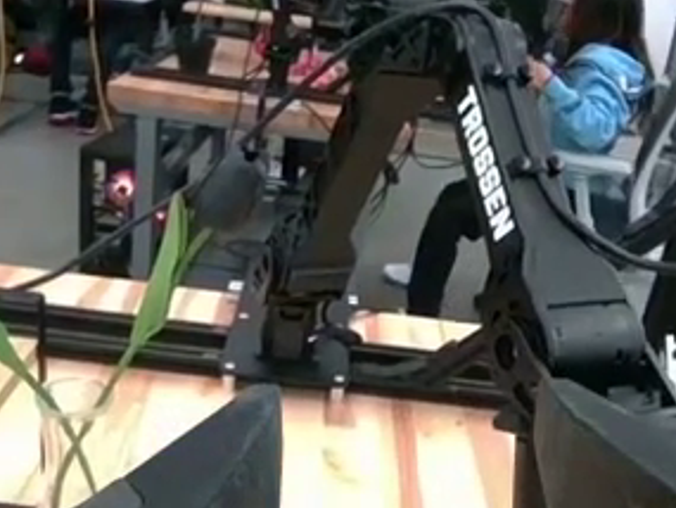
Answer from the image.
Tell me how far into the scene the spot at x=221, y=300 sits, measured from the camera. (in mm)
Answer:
Roughly 898mm.
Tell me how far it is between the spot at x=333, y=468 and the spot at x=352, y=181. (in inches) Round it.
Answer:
Approximately 10in.
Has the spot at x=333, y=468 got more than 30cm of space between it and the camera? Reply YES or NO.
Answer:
YES
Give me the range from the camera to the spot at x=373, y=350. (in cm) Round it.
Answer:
Approximately 81cm.
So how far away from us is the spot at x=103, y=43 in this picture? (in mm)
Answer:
Approximately 3921mm.
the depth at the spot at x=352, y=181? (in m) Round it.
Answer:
Roughly 0.63m from the viewpoint.
